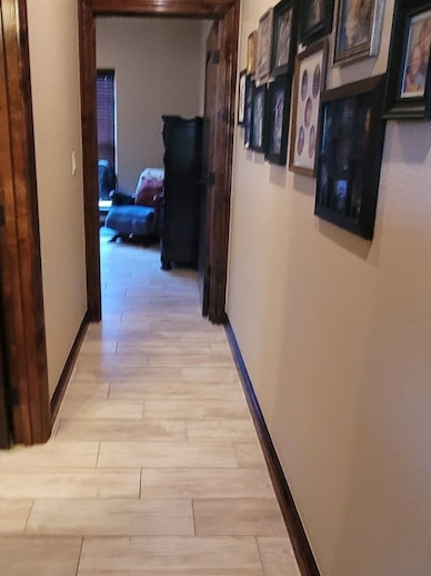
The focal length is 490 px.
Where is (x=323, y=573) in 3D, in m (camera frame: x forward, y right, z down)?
(1.51, 0.32, 0.84)

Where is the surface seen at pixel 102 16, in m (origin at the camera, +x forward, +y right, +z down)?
(3.05, -0.73, -1.75)

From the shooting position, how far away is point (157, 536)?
1723 mm

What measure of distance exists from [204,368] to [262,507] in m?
1.12

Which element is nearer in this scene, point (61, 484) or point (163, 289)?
point (61, 484)

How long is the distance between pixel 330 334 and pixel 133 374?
1.65m

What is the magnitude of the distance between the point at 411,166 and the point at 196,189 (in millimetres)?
3767

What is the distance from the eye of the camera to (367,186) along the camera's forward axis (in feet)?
3.82

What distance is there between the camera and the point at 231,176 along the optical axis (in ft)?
10.8

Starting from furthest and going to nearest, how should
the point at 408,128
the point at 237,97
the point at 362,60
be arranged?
1. the point at 237,97
2. the point at 362,60
3. the point at 408,128

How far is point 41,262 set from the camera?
211 centimetres

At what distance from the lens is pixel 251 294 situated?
2.63 meters

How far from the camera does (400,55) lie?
39.1 inches

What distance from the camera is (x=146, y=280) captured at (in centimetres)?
453

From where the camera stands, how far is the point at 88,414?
2.41m

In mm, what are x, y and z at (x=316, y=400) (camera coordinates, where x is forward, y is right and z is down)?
(1585, 311, 352)

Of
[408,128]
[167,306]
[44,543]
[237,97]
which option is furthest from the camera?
[167,306]

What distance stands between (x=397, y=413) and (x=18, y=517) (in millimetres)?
1426

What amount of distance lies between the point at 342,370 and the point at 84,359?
1981 millimetres

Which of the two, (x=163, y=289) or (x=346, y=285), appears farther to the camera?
(x=163, y=289)

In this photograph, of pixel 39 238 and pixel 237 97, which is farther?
pixel 237 97

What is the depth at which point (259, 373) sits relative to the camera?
2.43m

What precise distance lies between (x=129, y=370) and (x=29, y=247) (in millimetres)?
1188
